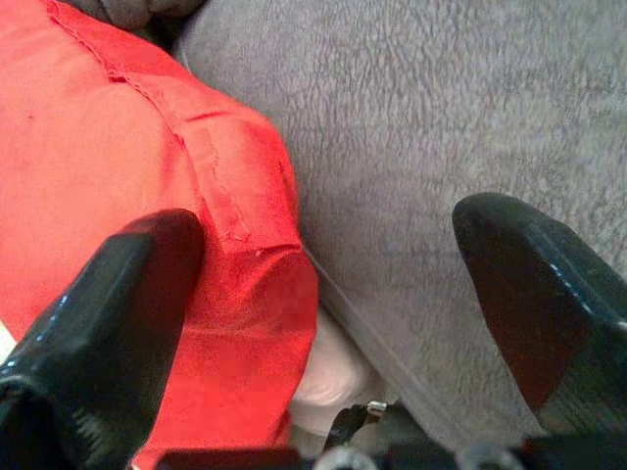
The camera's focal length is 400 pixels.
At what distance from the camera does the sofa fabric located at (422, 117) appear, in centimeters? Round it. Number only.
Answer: 13
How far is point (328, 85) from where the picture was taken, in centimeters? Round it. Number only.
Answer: 16
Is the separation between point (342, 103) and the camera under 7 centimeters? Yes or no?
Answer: no
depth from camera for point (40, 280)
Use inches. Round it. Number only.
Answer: 4
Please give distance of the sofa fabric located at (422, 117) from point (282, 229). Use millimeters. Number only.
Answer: 65
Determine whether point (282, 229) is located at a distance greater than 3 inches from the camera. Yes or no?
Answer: yes
